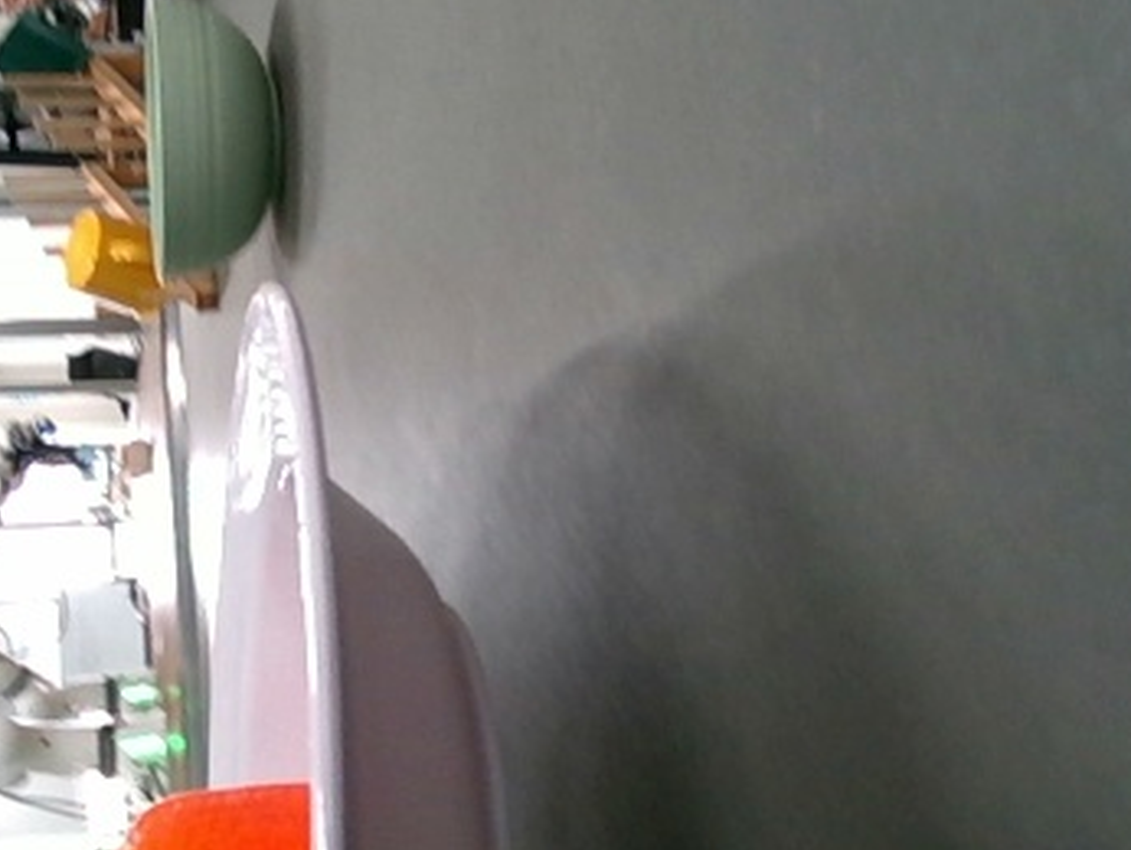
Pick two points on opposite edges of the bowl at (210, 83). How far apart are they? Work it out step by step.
Real size ≈ 11.5 cm
Edge pixels: (209, 6), (217, 267)
Size in pixels = √((217 - 209)² + (267 - 6)²) = 261 px
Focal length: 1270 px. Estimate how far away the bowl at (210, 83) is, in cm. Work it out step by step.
Depth = focal length · real size / size in pixels = 1270 · 11.5 / 261 = 56.0 cm
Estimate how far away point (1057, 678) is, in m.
0.112
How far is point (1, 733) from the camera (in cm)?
256.1
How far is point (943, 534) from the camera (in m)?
0.127
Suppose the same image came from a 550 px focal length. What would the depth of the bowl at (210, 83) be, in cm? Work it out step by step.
Depth = focal length · real size / size in pixels = 550 · 11.5 / 261 = 24.2 cm
